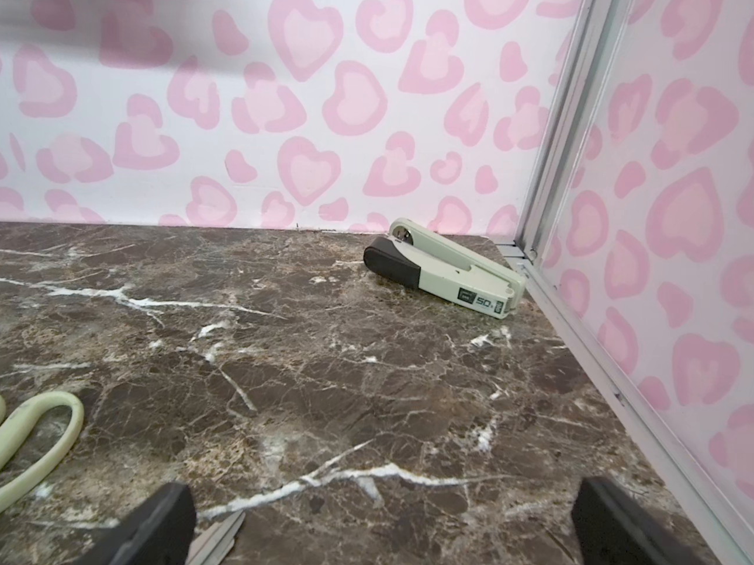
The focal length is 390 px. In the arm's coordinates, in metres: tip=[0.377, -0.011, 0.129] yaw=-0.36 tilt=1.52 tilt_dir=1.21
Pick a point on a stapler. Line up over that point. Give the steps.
Stapler: at (410, 257)
Spot straight below the gripper: below the picture
Offset right in the picture ≈ 0.035 m
Offset up in the picture ≈ 0.280 m
Picture right, in the arm's axes = (cos(yaw), sin(yaw)) = (cos(-0.36), sin(-0.36)) = (0.936, -0.352)
Picture up, in the arm's axes = (-sin(yaw), cos(yaw)) = (0.352, 0.936)
Move = offset right × picture right + offset up × picture up = 0.035 × (0.936, -0.352) + 0.280 × (0.352, 0.936) = (0.131, 0.250) m
Target = tip + move = (0.377, -0.011) + (0.131, 0.250) = (0.508, 0.239) m
Distance to move = √(0.131² + 0.250²) = 0.282 m
Already lined up (within 0.02 m)? 0.282 ≥ 0.02, so no
